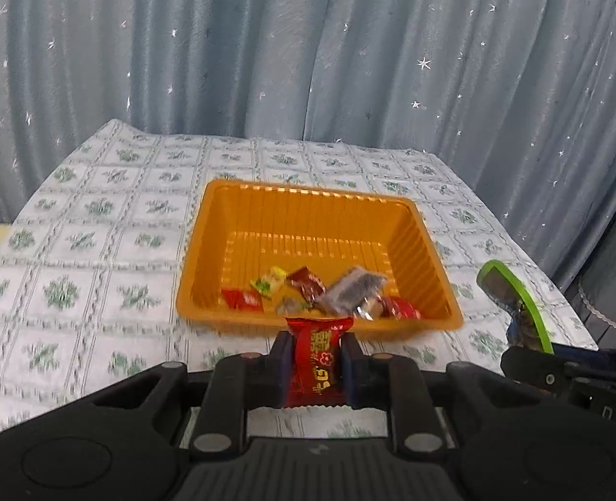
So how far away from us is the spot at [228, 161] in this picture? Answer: 0.63 m.
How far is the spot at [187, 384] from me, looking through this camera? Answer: 0.09 m.
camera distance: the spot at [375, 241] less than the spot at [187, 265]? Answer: No.
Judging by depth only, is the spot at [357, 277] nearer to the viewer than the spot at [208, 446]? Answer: No.
